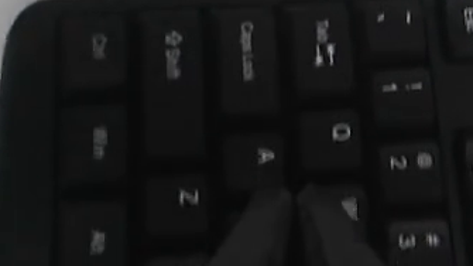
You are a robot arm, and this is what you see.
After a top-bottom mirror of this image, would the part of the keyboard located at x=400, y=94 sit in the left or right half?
right
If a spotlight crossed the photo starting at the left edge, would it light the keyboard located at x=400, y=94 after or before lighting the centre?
after
